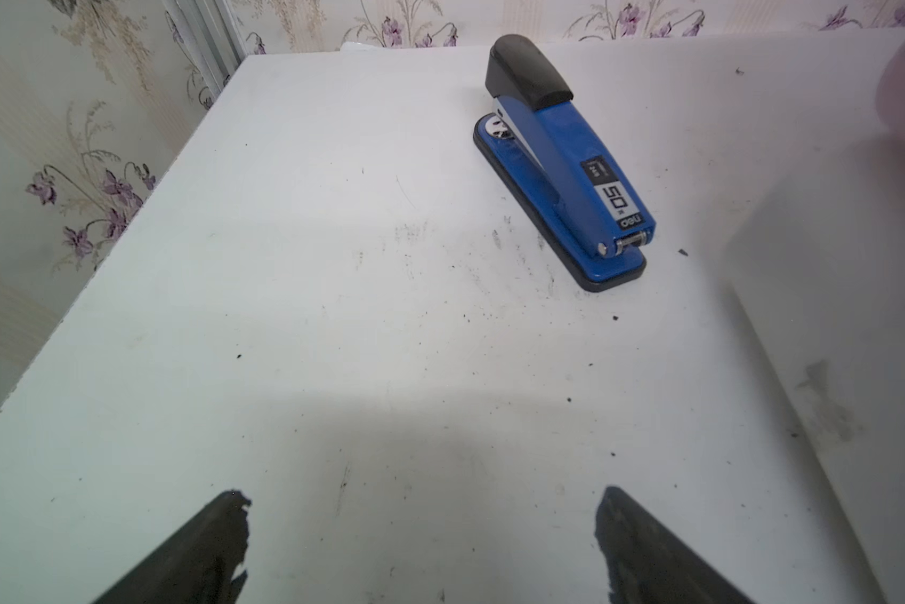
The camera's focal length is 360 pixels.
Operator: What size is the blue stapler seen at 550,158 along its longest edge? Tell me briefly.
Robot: 0.147 m, roughly.
